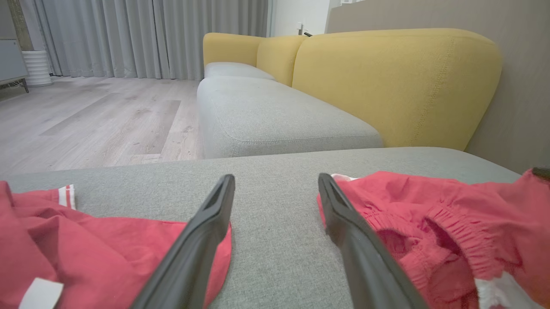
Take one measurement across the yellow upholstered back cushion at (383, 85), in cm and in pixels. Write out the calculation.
True size ≈ 109.0 cm
Edges: (292, 81), (494, 91)
Size in the image = √((494 - 292)² + (91 - 81)²) = 202 px
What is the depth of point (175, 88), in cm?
252.0
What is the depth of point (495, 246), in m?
0.134
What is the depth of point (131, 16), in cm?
262.5
